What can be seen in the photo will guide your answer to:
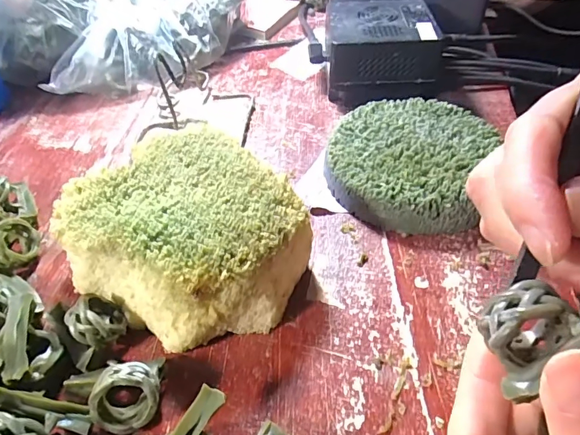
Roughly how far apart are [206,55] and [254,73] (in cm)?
4.1

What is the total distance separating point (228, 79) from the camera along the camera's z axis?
1.165ft

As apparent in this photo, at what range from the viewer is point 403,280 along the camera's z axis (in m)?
0.21

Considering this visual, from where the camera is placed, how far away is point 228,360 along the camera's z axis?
18.7 cm

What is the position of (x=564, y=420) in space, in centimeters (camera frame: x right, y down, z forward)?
(6.3, 4.6, 9.7)

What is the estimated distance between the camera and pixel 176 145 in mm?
226

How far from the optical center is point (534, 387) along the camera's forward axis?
0.352ft

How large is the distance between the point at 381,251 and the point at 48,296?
0.17 meters

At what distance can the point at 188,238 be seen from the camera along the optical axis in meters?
0.18

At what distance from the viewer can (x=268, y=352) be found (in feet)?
0.62

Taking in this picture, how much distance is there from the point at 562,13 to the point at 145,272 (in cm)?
38.4

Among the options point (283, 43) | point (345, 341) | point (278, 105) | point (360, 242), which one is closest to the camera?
point (345, 341)

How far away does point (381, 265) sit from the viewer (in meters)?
0.22

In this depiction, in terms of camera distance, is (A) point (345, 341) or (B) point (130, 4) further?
(B) point (130, 4)

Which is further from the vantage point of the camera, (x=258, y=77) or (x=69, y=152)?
(x=258, y=77)

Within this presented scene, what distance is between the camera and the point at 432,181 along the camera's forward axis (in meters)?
0.23

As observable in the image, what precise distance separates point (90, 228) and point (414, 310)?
15.2cm

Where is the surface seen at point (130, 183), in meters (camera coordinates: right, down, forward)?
(-0.078, -0.017, 0.209)

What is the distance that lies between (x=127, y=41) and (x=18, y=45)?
75mm

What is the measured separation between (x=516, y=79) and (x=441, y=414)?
0.892 feet

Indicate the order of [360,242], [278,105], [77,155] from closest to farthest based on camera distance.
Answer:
[360,242] → [77,155] → [278,105]

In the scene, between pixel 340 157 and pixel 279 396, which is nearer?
pixel 279 396

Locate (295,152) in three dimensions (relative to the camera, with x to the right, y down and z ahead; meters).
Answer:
(0.004, -0.044, 0.287)
